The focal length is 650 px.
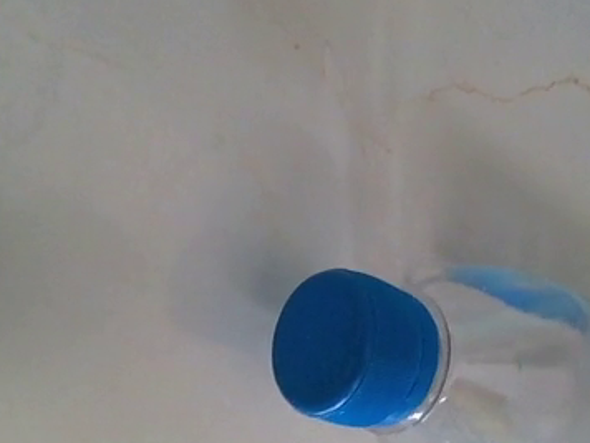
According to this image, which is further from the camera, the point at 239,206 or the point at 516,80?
the point at 516,80

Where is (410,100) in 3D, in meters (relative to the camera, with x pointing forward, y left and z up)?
(0.164, -0.029, 0.030)

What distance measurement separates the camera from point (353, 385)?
11.7 cm

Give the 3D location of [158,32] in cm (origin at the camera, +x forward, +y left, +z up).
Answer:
(12.6, 2.6, 3.6)

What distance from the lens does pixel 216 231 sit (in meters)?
0.139

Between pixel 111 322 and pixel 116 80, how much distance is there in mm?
46

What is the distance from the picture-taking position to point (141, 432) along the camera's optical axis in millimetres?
136

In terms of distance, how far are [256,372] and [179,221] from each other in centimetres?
4.1

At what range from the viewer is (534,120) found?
193 mm

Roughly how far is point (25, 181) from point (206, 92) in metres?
0.039

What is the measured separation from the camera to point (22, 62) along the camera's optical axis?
0.372 ft

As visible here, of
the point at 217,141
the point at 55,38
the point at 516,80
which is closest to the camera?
the point at 55,38

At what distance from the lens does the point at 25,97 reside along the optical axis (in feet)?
0.376

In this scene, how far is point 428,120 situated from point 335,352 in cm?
7.6

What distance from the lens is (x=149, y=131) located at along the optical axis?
128mm

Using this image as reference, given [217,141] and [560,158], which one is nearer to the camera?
[217,141]

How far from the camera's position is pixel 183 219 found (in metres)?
0.134

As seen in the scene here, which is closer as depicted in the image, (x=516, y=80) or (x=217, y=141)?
(x=217, y=141)

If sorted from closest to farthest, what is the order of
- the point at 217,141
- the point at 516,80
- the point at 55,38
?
1. the point at 55,38
2. the point at 217,141
3. the point at 516,80

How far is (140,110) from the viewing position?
0.414 feet

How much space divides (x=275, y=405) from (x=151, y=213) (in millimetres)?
57

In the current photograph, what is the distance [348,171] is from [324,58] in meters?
0.027

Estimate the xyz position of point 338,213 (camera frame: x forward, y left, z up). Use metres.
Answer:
(0.157, -0.011, 0.002)
